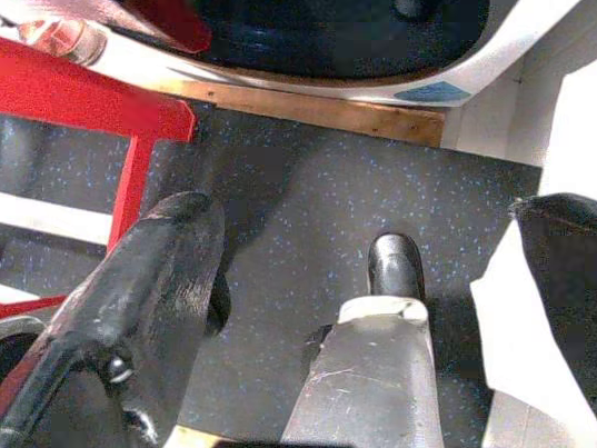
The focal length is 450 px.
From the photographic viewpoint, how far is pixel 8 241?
708 mm

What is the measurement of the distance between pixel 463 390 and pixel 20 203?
2.343ft

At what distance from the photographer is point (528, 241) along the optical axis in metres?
0.098

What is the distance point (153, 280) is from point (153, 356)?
10 millimetres

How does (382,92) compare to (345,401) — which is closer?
(345,401)

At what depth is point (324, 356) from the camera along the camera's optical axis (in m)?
0.254

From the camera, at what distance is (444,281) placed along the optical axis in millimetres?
624

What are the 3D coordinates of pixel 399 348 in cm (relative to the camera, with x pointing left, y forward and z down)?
(-5.4, 24.0, 6.6)

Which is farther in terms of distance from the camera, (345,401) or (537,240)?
(345,401)

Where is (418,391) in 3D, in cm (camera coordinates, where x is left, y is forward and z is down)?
(-5.2, 19.7, 7.3)

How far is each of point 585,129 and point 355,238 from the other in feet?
1.221

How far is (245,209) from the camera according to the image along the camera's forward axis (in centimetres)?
65.8

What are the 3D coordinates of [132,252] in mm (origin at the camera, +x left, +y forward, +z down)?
(25, 68, 4)

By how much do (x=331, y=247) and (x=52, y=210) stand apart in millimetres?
433

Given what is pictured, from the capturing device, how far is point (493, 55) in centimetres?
44.1

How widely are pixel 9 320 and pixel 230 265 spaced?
0.312m

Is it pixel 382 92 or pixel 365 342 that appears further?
pixel 382 92

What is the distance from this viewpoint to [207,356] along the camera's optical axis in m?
0.676

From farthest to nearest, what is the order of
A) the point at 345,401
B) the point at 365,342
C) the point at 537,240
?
the point at 365,342, the point at 345,401, the point at 537,240

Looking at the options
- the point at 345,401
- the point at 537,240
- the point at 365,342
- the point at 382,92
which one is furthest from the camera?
the point at 382,92

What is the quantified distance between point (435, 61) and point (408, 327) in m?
0.307

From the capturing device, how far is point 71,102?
0.419 meters

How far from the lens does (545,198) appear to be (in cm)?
9.2
